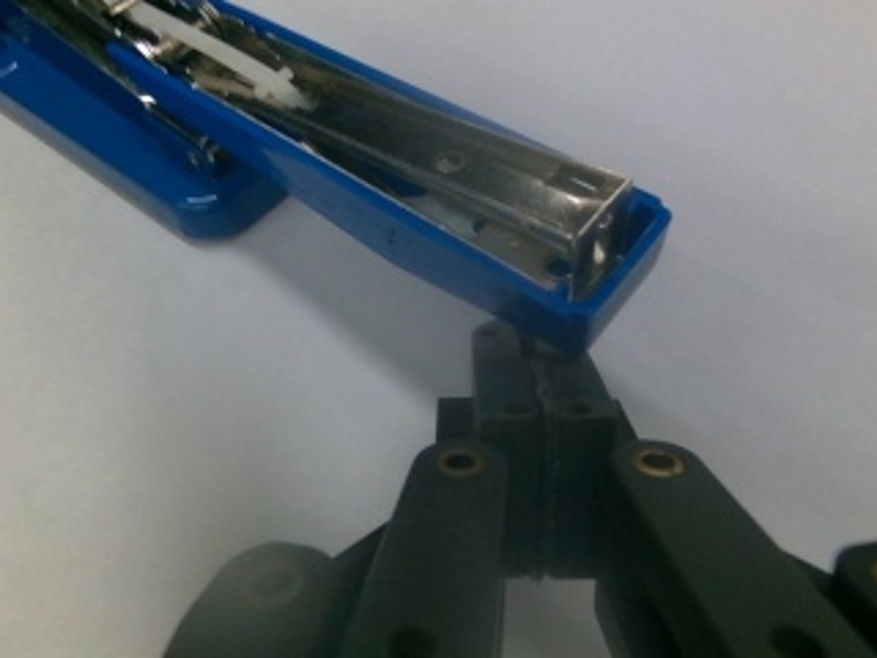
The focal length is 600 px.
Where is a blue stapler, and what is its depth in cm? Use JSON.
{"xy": [223, 116], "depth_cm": 11.1}
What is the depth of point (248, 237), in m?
0.136
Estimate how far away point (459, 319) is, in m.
0.126
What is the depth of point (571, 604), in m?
0.093
